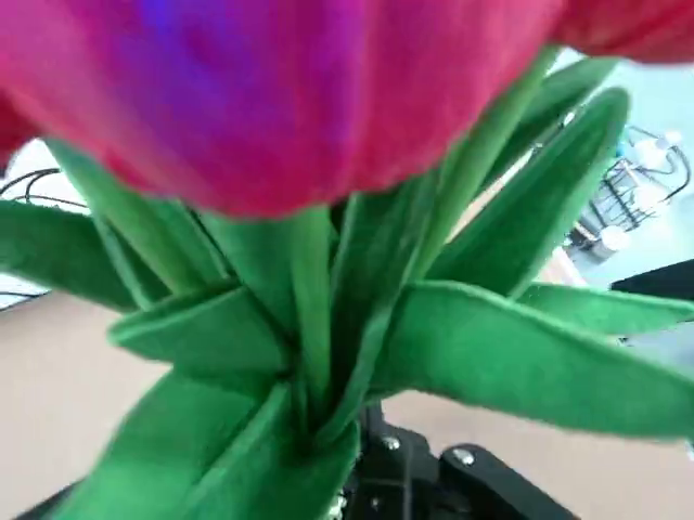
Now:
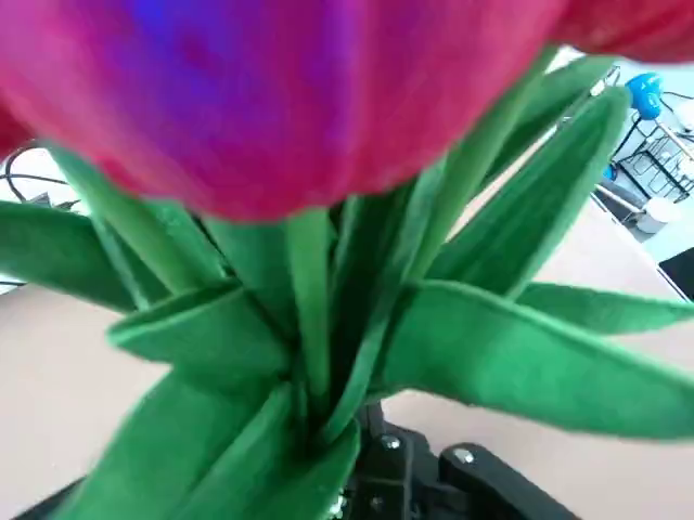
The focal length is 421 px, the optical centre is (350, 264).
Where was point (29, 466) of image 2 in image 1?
[47, 470]
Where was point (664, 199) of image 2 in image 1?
[617, 228]
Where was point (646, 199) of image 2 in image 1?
[602, 227]
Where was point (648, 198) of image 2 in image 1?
[604, 226]
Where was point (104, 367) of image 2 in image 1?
[117, 381]
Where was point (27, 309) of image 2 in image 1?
[40, 320]
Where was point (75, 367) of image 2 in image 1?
[88, 380]
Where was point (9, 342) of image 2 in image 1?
[22, 352]
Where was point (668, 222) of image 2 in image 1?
[618, 250]
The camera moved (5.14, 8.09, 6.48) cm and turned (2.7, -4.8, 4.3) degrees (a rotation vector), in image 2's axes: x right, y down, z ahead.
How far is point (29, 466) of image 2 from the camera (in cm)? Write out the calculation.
Match in image 1: (47, 470)
Lens distortion: small
Without the rotation = (47, 470) rotated by (-2.7, 4.8, -4.3) degrees = (107, 504)
Parallax in x = 107 - 29 = 78 px
Pixels from centre = 107 - 350 = -243 px
Depth = (focal length × move right - pixels from centre × move ahead) / parallax = (421 × 5.14 - (-243) × 6.48) / 78 = (2163.94 - (-1574.64)) / 78 = 3738.58 / 78 = 47.9 cm
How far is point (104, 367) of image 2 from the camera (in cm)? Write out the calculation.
Match in image 1: (117, 381)
Lens distortion: small
Without the rotation = (117, 381) rotated by (-2.7, 4.8, -4.3) degrees = (168, 413)
Parallax in x = 168 - 104 = 64 px
Pixels from centre = 168 - 350 = -182 px
Depth = (focal length × move right - pixels from centre × move ahead) / parallax = (421 × 5.14 - (-182) × 6.48) / 64 = (2163.94 - (-1179.36)) / 64 = 3343.3 / 64 = 52.2 cm
